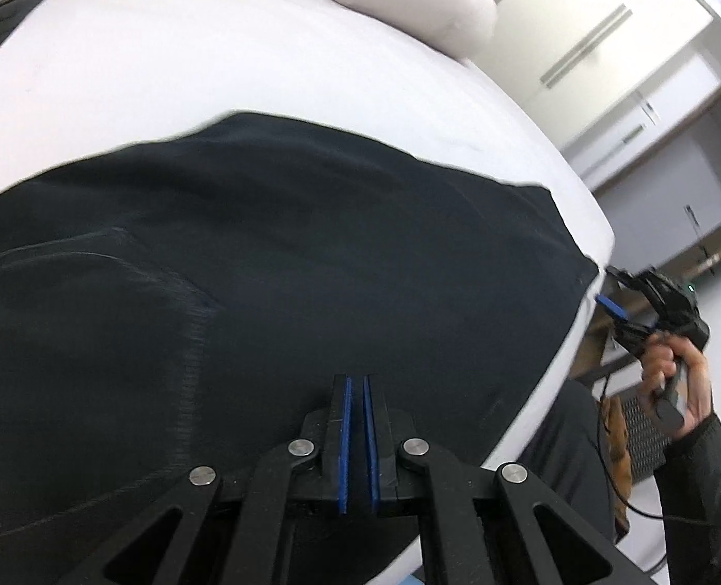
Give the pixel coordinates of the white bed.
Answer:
(208, 58)

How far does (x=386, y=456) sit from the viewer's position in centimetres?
7.7

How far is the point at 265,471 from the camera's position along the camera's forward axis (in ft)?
0.214

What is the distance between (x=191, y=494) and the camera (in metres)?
0.055

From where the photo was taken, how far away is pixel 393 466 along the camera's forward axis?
0.073 meters

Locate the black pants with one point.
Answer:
(271, 259)

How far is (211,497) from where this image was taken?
0.181ft

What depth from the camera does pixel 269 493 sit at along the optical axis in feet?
0.189

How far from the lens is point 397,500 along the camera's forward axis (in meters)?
0.062
